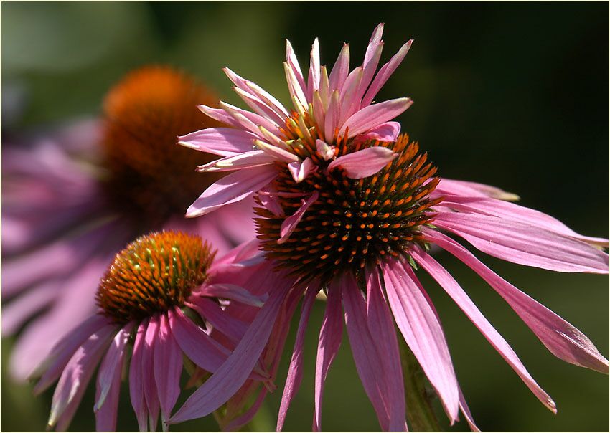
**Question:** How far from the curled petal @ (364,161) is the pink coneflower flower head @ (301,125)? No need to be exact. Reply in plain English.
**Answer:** I get 15 millimetres.

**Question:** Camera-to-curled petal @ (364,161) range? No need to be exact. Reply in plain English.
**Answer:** About 192 millimetres from the camera.

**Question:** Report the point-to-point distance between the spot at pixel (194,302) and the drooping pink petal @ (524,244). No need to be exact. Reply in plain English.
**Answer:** Somewhere around 65 millimetres.

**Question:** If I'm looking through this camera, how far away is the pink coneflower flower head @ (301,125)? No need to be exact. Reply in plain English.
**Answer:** Looks like 199 millimetres.

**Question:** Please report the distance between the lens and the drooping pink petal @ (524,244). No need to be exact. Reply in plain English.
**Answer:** 202 millimetres, roughly.

